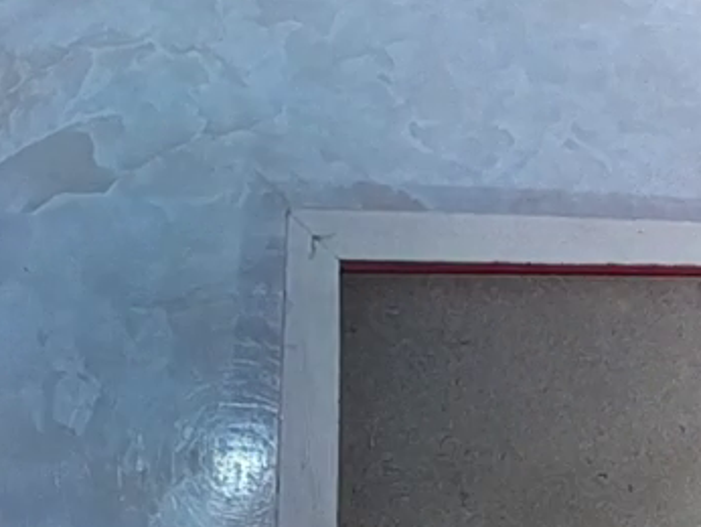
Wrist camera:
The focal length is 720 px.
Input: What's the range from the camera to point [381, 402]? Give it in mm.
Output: 192 mm
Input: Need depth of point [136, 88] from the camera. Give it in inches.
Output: 9.3 in
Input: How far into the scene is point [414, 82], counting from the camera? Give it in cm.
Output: 24.6 cm
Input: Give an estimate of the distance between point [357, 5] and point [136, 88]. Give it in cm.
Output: 8.8 cm
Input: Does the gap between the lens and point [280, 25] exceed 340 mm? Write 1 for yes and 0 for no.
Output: 0
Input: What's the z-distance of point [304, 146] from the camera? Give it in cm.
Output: 23.2 cm
